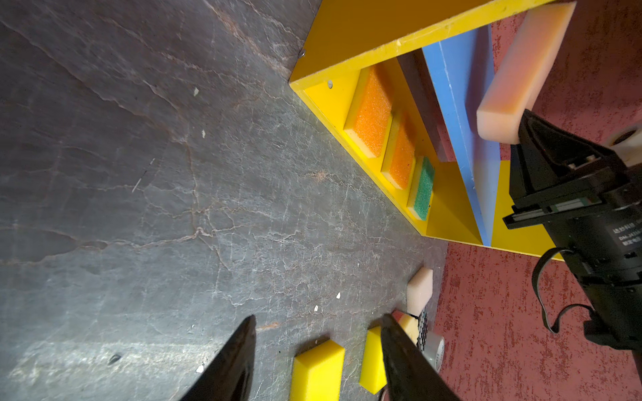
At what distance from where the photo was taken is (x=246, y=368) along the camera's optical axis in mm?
83

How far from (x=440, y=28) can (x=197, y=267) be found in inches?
9.28

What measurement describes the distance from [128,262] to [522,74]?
13.78 inches

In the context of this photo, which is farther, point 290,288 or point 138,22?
point 290,288

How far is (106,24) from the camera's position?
0.443ft

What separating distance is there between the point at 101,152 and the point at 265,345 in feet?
0.698

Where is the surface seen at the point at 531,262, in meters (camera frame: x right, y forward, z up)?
(0.669, 0.710, -0.186)

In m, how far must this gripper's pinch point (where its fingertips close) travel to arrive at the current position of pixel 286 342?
0.199

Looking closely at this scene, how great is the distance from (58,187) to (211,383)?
142 mm

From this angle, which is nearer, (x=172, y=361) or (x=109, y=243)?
(x=109, y=243)

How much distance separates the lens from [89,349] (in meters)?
0.139

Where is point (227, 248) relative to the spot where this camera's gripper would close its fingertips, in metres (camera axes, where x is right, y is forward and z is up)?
(-0.080, 0.107, 0.010)

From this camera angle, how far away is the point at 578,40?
14.97 inches

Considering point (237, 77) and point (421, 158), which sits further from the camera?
point (421, 158)

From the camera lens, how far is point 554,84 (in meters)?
0.451

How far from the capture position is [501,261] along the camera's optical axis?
754 millimetres

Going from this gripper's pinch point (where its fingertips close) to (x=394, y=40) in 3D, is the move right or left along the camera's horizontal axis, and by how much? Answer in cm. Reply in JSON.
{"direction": "right", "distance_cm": 5.4}

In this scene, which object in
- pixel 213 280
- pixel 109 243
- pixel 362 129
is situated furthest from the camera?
pixel 362 129

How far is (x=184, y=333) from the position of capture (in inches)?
7.04

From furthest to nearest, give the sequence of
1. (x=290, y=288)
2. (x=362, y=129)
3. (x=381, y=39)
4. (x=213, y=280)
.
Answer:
(x=362, y=129) > (x=290, y=288) > (x=213, y=280) > (x=381, y=39)

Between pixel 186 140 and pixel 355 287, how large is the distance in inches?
12.00

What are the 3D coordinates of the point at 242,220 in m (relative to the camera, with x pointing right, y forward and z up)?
(-0.071, 0.210, -0.018)

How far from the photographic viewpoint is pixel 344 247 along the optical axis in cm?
33.4

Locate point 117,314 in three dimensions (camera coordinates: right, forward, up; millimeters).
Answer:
(-132, 148, -71)

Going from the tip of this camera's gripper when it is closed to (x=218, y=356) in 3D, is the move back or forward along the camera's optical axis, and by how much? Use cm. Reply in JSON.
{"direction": "back", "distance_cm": 2.2}

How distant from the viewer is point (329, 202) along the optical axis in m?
0.303

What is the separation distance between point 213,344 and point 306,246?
127 mm
